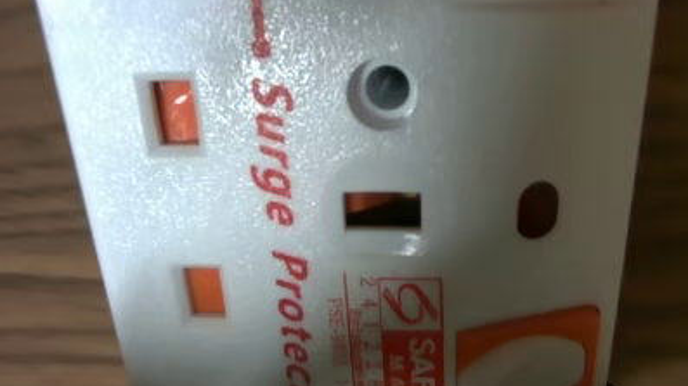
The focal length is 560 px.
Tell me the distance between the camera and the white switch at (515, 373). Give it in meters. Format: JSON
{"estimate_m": 0.064}

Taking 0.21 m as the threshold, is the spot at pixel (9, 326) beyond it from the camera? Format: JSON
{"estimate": false}

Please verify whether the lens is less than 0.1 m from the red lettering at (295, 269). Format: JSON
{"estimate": true}

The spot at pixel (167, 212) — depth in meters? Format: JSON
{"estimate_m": 0.064}

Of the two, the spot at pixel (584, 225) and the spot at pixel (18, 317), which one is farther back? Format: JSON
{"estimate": "spot at pixel (18, 317)"}

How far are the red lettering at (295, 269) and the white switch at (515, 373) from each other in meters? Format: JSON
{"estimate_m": 0.029}

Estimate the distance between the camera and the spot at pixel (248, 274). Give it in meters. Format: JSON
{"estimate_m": 0.065}

